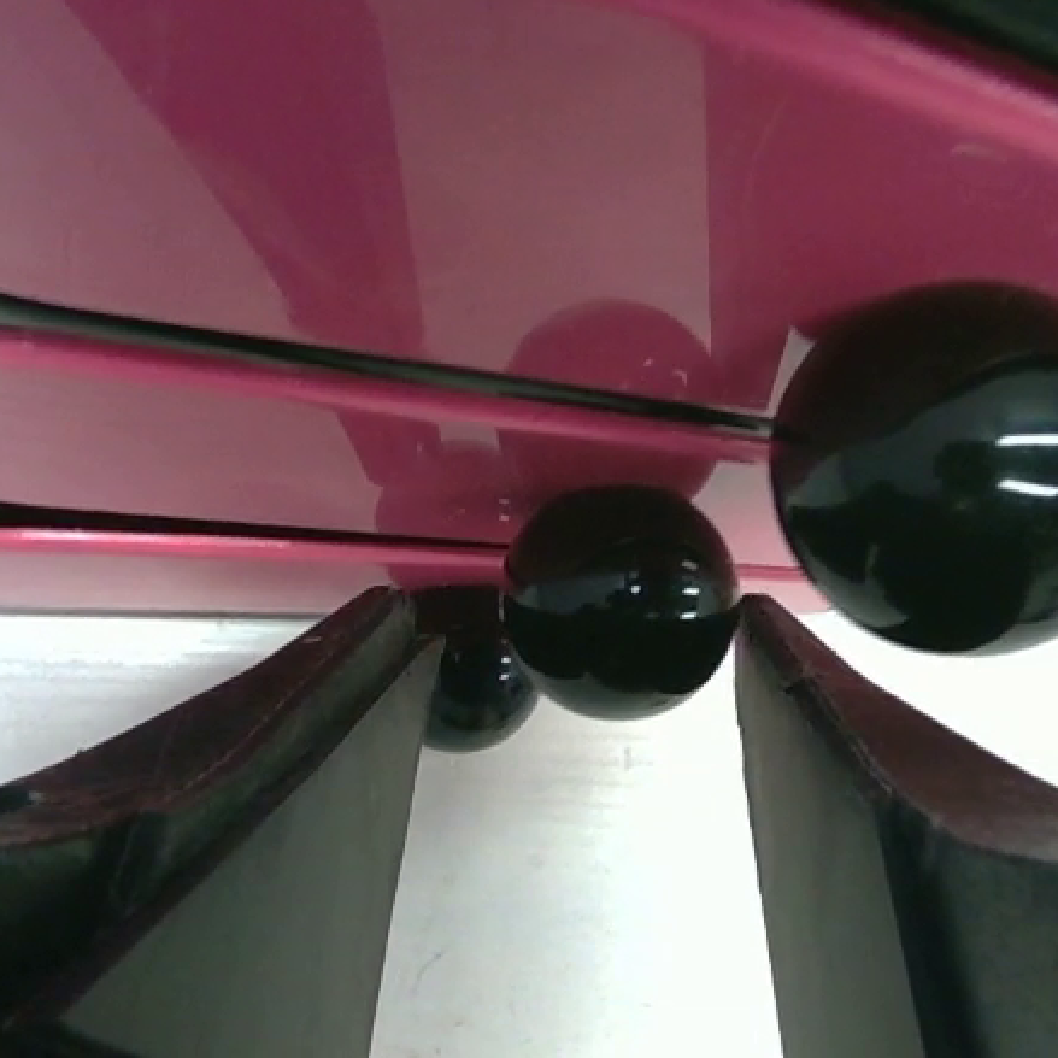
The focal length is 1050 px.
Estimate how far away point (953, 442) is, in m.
0.078
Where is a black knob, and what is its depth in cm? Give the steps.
Position in the image: (965, 461)
Opposite edges: (966, 285), (966, 651)
Span in pixels = 651 − 285 = 366 px
Real span ≈ 2.9 cm
Depth = focal length × real span / span in pixels = 1050 × 2.9 / 366 = 8.3 cm
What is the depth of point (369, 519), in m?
0.142
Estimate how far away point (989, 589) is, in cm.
8.1
